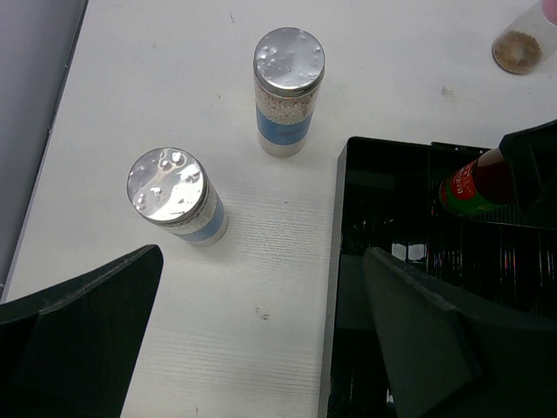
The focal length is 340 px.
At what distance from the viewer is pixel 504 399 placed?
6.3 centimetres

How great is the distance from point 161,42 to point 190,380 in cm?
40.9

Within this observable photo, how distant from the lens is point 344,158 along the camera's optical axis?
14.27 inches

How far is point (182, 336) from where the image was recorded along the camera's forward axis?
0.363 m

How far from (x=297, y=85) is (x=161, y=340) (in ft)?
0.953

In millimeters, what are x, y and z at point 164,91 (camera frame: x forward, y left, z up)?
(422, 139, 153)

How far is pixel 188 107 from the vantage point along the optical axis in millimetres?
418

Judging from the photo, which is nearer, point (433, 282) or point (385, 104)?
point (433, 282)

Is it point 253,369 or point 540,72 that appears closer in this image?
point 253,369

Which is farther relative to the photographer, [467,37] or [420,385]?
[467,37]

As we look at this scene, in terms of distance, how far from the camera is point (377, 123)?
0.419 metres

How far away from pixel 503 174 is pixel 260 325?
0.272 m

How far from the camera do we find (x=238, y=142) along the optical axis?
16.16 inches

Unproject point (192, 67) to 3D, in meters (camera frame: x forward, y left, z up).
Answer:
(0.430, 0.105, 0.186)

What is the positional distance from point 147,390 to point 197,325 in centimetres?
8.2

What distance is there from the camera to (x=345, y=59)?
43.7cm

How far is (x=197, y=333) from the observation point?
365mm

